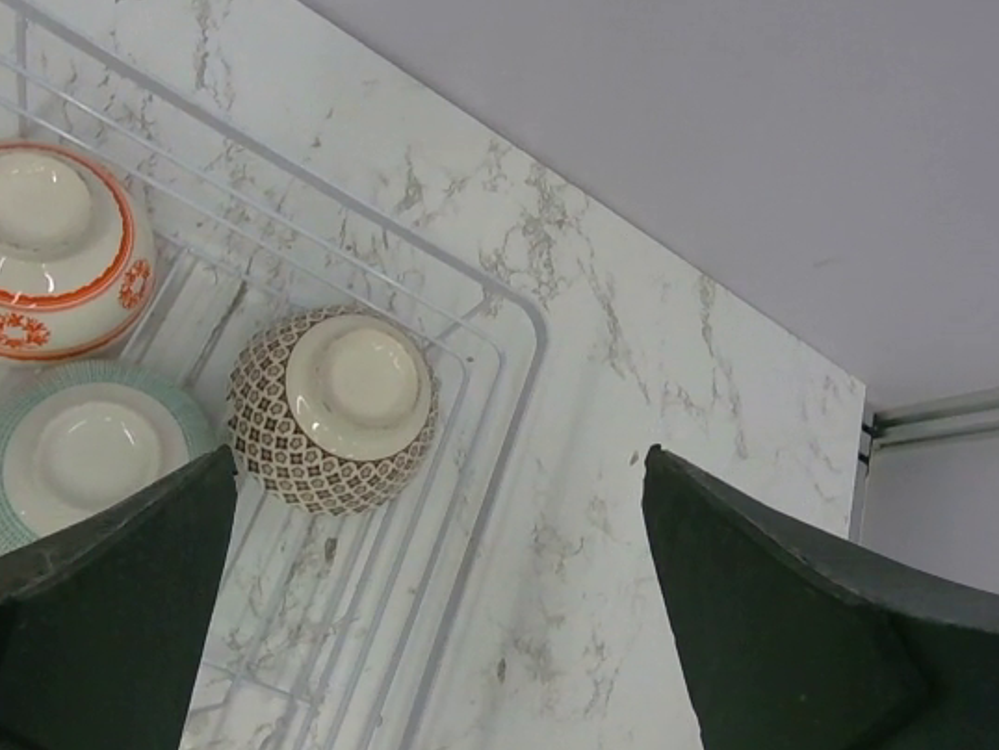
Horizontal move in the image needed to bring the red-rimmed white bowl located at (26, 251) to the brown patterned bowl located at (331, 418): right.
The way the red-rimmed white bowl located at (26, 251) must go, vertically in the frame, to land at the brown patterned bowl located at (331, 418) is down.
